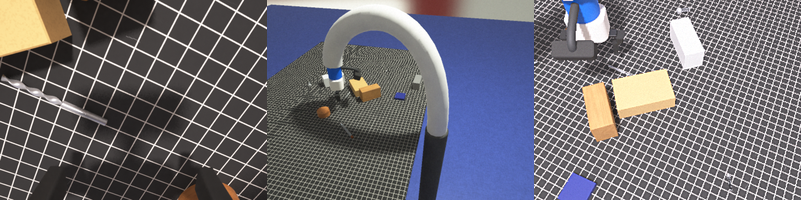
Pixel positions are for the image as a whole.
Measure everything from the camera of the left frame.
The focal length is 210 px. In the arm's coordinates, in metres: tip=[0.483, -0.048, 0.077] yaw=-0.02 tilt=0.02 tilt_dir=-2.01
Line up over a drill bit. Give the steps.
Drill bit: at (57, 101)
Where the gripper would land: (132, 136)
Error right in the image ≈ -0.051 m
Error up in the image ≈ 0.030 m
Image right, in the arm's axes = (cos(yaw), sin(yaw)) = (cos(-0.02), sin(-0.02)) = (1.000, -0.020)
Image up, in the arm's axes = (-sin(yaw), cos(yaw)) = (0.020, 1.000)
Move = error right × image right + error up × image up = -0.051 × (1.000, -0.020) + 0.030 × (0.020, 1.000) = (-0.050, 0.031) m
Goal = tip + move = (0.483, -0.048) + (-0.050, 0.031) = (0.433, -0.017) m
Distance to move = √((-0.050)² + 0.031²) = 0.059 m
Lined up to begin with (within 0.02 m)? 0.059 ≥ 0.02, so no
